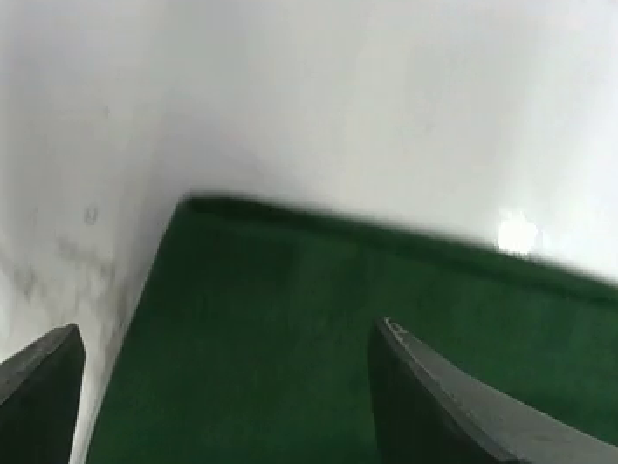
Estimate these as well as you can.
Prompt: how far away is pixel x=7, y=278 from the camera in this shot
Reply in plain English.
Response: The camera is 154 millimeters from pixel x=7, y=278.

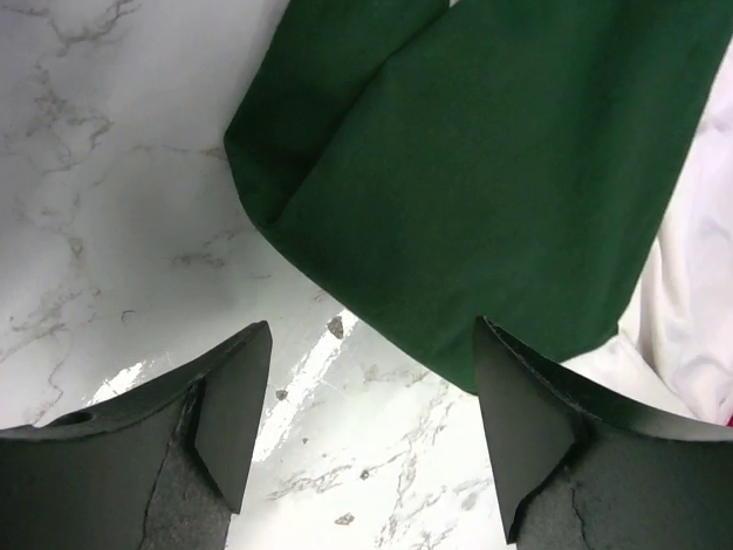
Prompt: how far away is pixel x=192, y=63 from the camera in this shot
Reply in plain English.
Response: The camera is 130 millimeters from pixel x=192, y=63.

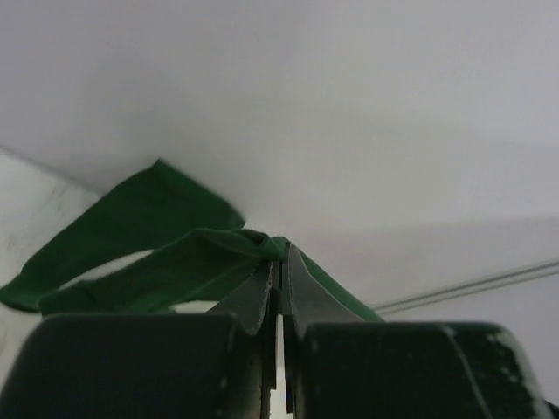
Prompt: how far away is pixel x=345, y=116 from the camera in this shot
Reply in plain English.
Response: The camera is 431 millimeters from pixel x=345, y=116.

